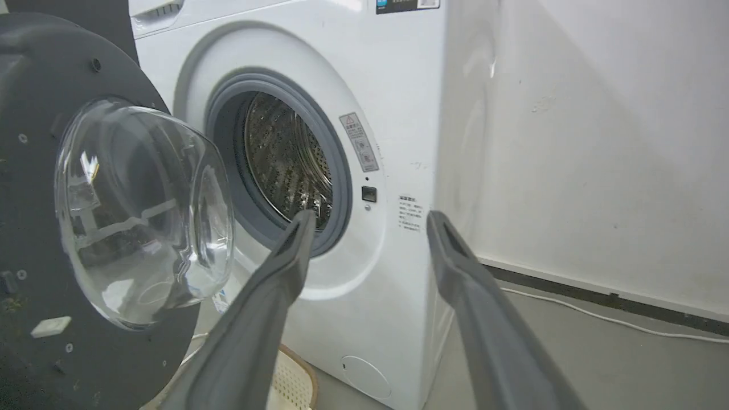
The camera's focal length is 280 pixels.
Q: farther from camera: pixel (367, 231) or pixel (297, 250)?
A: Pixel (367, 231).
Q: Pixel (277, 70) — depth? Round it. Write numbers in words.
A: Thirty-nine centimetres.
Q: Say the depth of pixel (588, 276). Round it. Write numbers in words.
A: Seventy-six centimetres.
Q: How much distance separates the camera from pixel (470, 195)? Round it. Write numbers in words.
A: Fifty-nine centimetres.
